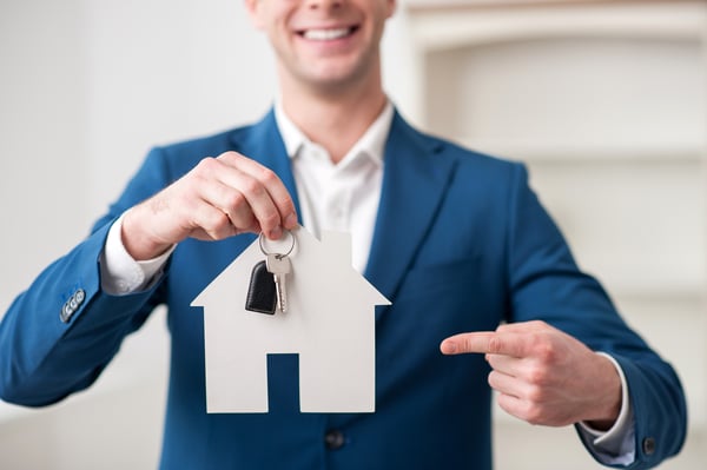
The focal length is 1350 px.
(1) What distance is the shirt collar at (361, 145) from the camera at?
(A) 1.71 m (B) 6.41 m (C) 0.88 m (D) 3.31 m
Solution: (A)
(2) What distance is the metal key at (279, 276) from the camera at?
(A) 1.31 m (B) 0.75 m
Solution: (A)
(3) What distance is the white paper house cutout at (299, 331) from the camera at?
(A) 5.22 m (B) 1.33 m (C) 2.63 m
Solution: (B)
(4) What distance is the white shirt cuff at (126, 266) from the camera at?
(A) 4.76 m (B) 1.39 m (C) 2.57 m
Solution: (B)
